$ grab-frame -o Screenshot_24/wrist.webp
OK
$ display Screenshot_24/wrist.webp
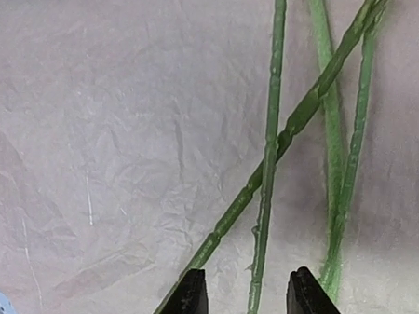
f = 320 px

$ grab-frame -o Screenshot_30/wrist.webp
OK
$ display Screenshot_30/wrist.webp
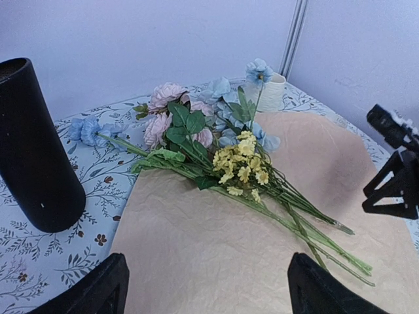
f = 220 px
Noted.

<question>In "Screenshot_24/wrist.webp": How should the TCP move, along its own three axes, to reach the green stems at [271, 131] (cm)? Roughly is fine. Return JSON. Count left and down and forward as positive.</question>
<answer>{"left_cm": -1, "down_cm": -2, "forward_cm": 7}</answer>
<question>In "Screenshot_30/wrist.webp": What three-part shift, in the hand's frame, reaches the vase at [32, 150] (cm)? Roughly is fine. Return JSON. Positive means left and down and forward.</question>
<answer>{"left_cm": 17, "down_cm": -2, "forward_cm": 10}</answer>
